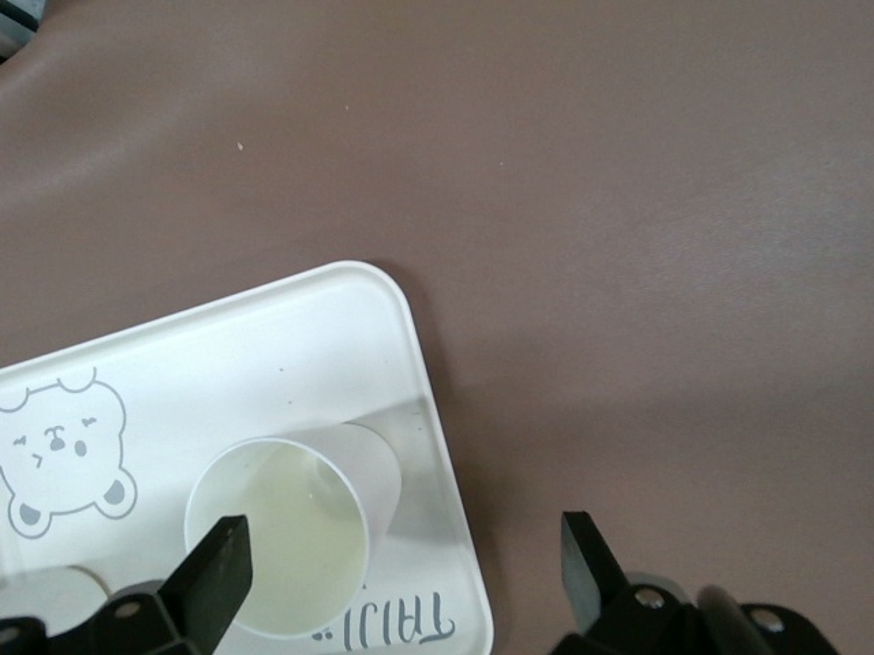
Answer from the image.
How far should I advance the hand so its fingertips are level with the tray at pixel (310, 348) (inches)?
Close to 4.9 in.
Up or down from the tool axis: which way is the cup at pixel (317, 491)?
The gripper should go down.
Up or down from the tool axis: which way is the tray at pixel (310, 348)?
You'd move up.
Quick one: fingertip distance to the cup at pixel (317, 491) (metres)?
I estimate 0.134 m.
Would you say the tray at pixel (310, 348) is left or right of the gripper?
Left, I think.
